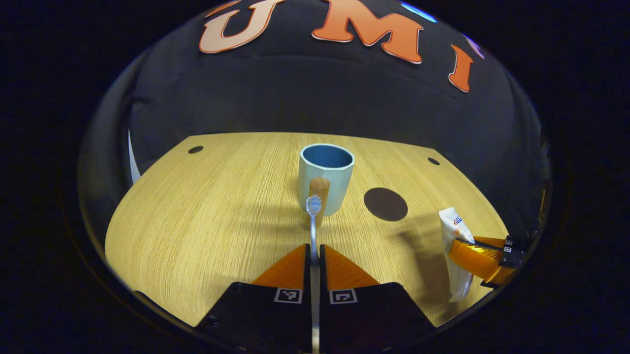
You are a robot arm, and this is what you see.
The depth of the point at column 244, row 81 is 350 millimetres.
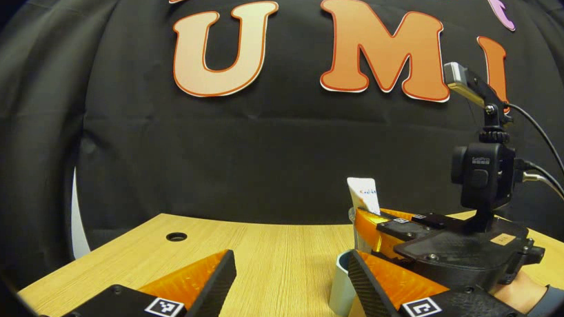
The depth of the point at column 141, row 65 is 513 millimetres.
